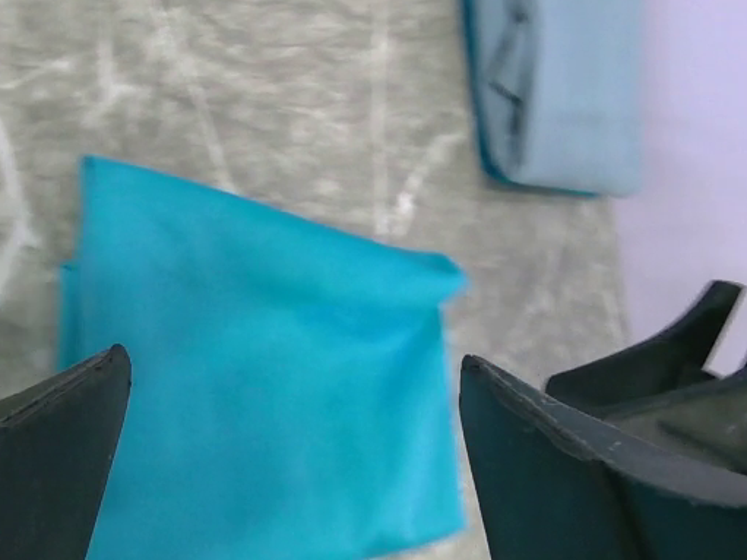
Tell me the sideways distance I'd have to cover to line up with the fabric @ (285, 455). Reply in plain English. The left/right gap between the gripper fingers and the fabric @ (285, 455) measures 1.1 centimeters left.
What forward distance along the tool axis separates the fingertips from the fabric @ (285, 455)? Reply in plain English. In the gripper's forward direction, the gap from the tips to the fabric @ (285, 455) measures 5.1 centimeters.
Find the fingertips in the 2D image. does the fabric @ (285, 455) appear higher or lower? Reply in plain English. In the 2D image, the fabric @ (285, 455) appears lower than the fingertips.
